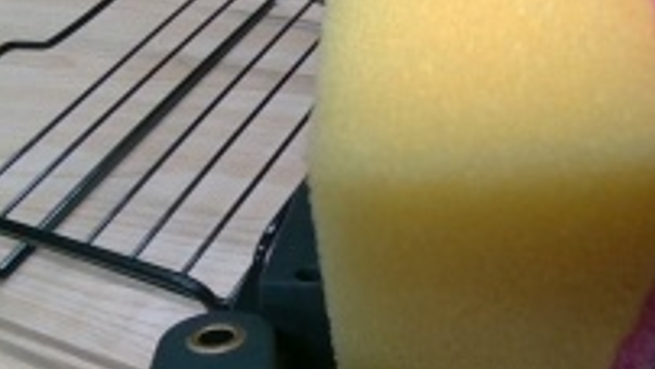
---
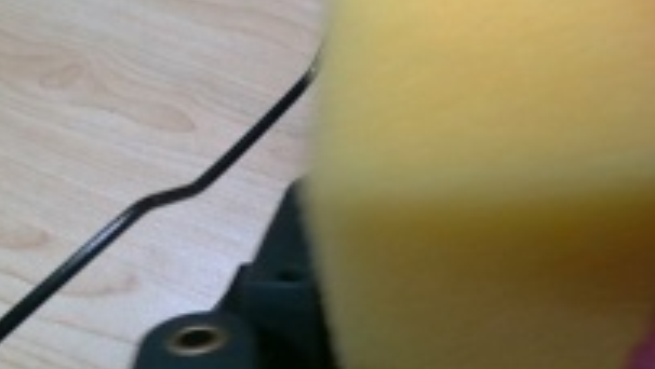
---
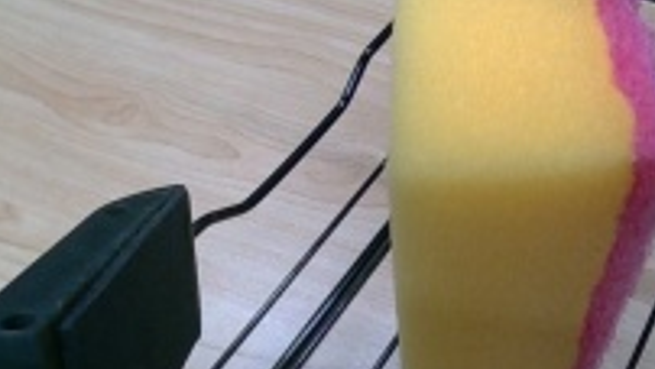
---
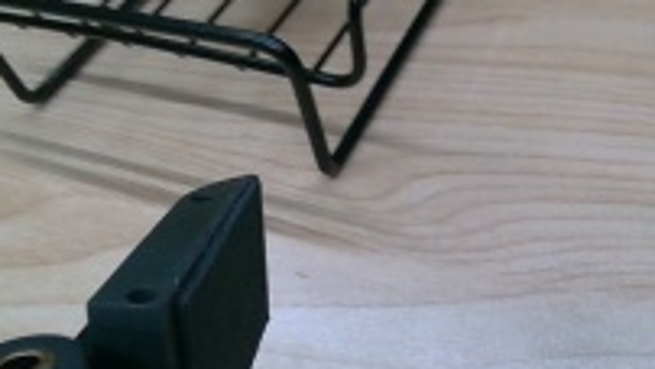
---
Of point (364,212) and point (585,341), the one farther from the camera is point (364,212).
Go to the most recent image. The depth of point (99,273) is 7.3 inches.
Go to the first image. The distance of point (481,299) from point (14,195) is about 11.1 inches.
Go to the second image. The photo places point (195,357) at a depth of 2.8 inches.
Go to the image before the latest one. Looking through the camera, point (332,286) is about 9.1 inches away.
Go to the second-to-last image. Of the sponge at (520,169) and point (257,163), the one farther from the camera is point (257,163).
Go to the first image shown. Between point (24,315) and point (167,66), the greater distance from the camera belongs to point (167,66).
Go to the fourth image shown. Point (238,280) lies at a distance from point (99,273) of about 4.1 inches.
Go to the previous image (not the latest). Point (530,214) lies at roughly 2.9 inches from the camera.
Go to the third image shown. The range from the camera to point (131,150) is 11.3 inches.
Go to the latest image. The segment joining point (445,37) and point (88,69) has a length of 4.6 inches.
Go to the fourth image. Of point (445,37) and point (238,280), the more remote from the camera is point (445,37).
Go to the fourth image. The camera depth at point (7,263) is 7.6 inches.
